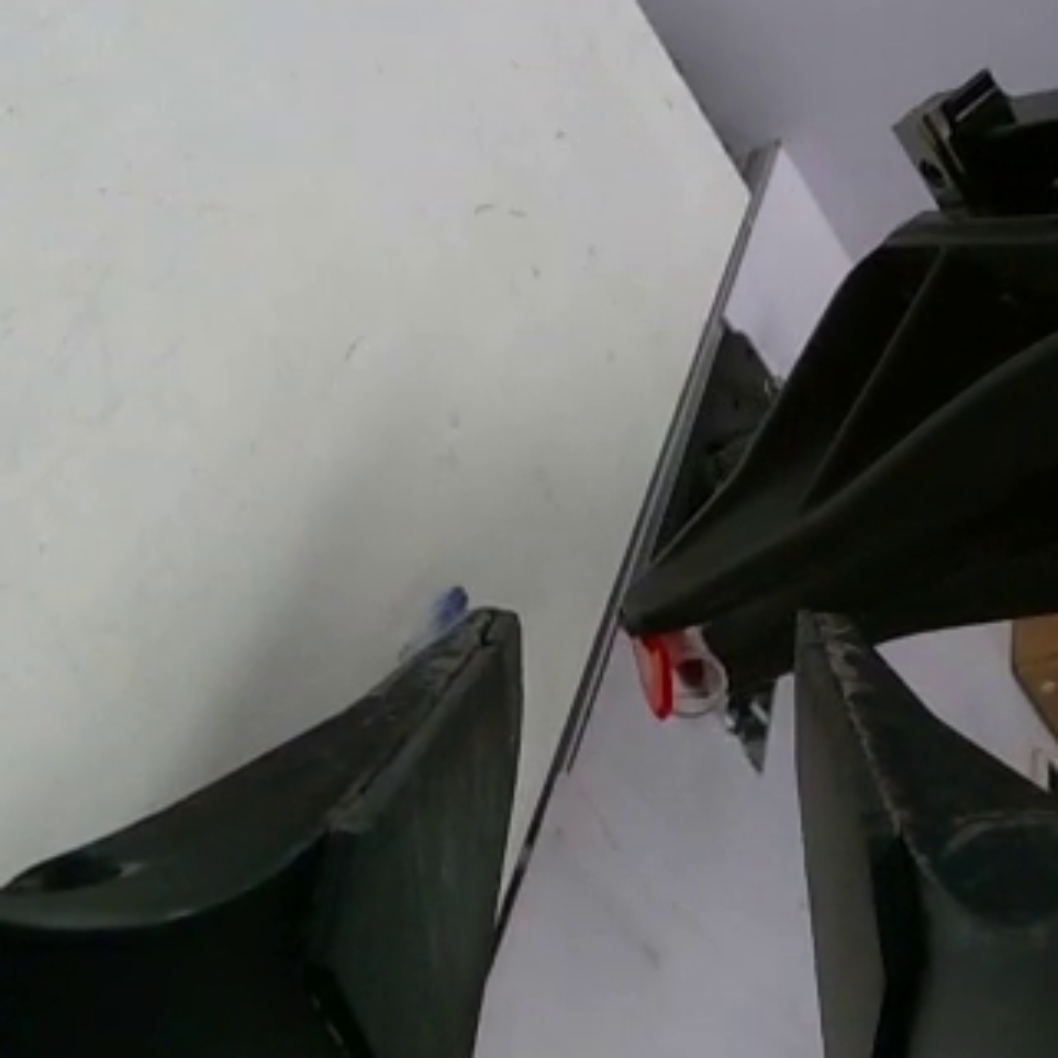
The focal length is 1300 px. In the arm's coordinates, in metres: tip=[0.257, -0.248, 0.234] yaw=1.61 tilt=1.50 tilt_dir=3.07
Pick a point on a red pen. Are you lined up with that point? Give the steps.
Red pen: pixel (660, 670)
Where the gripper would land if lowered straight down: (653, 638)
Offset right in the picture ≈ 0.043 m
Offset up in the picture ≈ 0.019 m (as if seen from straight overhead; perspective puts the point's pixel below the landing spot)
Picture right, in the arm's axes = (cos(yaw), sin(yaw)) = (cos(1.61), sin(1.61)) = (-0.039, 0.999)
Picture up, in the arm's axes = (-sin(yaw), cos(yaw)) = (-0.999, -0.039)
Move = offset right × picture right + offset up × picture up = 0.043 × (-0.039, 0.999) + 0.019 × (-0.999, -0.039) = (-0.021, 0.042) m
Target = tip + move = (0.257, -0.248) + (-0.021, 0.042) = (0.236, -0.206) m
Length of the move = √((-0.021)² + 0.042²) = 0.047 m
Lined up (within 0.02 m)? 0.047 ≥ 0.02, so no
